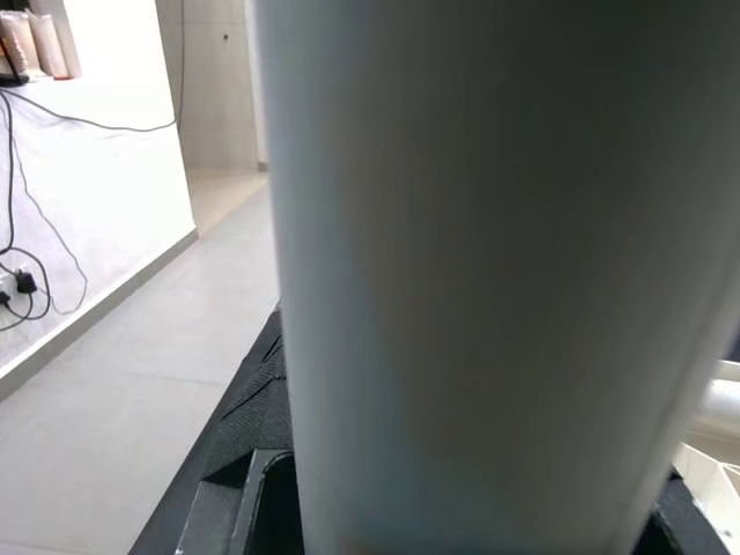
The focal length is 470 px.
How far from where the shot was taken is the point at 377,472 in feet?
0.197

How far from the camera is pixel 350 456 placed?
60 mm

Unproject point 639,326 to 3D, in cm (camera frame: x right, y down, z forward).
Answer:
(2.8, 0.6, 4.8)

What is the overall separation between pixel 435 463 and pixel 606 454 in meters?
0.020

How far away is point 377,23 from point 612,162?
2.4cm

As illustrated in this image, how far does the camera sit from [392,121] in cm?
4.4

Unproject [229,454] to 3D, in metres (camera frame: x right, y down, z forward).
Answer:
(-0.021, 0.027, 0.067)

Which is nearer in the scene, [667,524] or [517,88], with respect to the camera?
[517,88]

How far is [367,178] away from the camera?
0.152ft

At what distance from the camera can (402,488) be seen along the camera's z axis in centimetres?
6.0

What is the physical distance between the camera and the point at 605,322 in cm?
4.8

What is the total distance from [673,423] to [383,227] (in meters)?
0.044

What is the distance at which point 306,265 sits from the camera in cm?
5.3

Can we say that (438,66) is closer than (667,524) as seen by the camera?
Yes

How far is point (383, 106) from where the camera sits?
4.4 cm

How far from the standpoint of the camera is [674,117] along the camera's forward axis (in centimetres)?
4.0

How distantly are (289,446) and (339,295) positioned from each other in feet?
0.095

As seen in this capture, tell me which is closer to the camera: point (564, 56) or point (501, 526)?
point (564, 56)

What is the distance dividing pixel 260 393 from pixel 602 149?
0.059 m

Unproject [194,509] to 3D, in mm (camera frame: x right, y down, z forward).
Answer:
(-24, 32, 62)
